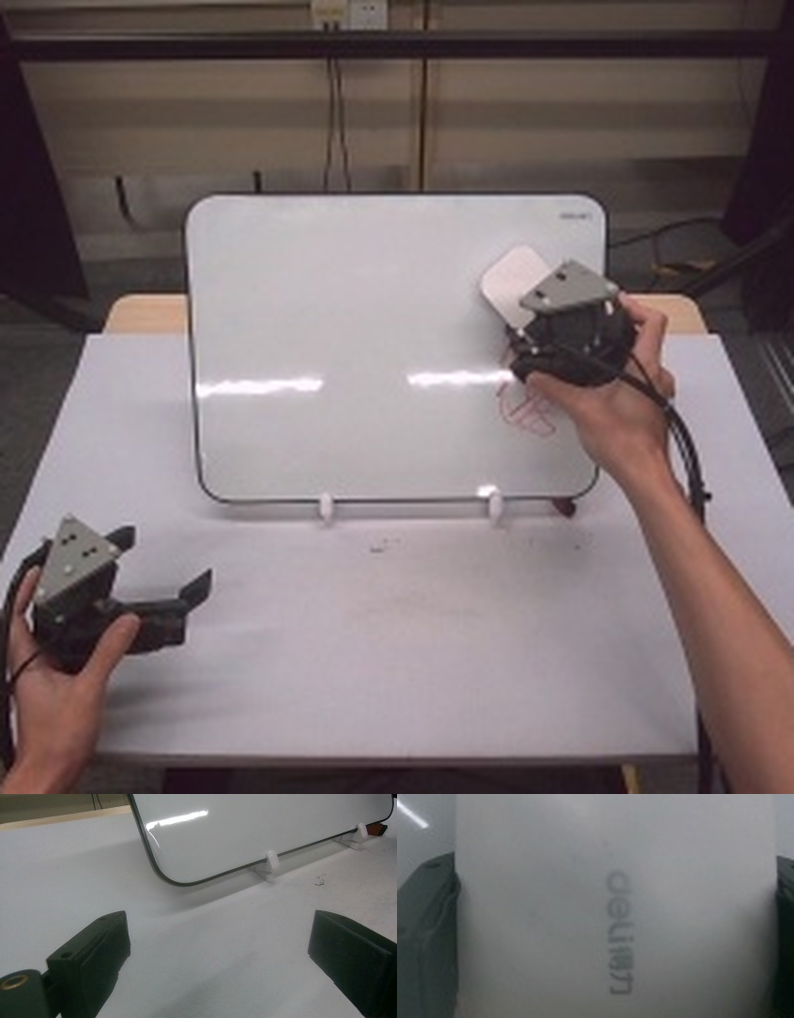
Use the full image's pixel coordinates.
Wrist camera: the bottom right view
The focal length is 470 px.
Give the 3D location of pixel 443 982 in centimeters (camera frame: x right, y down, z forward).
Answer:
(-2.6, 1.3, 7.8)

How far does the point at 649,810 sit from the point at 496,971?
1.61 inches

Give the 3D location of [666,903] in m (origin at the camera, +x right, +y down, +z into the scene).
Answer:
(0.013, -0.001, 0.085)

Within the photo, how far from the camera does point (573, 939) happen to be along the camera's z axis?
0.278ft

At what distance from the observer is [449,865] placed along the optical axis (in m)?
0.088

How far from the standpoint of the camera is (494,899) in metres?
0.085

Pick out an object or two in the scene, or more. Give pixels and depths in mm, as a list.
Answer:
- eraser [611, 865]: 84 mm

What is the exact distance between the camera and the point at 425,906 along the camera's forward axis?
7.5cm

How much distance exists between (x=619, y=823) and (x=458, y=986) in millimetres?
42

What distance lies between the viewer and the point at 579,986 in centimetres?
8.6

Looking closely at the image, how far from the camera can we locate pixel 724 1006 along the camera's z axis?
0.089 metres

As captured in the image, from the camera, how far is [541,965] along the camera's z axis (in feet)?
0.280

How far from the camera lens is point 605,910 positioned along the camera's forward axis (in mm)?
84

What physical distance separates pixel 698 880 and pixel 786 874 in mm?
18

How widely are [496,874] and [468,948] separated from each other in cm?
1.5
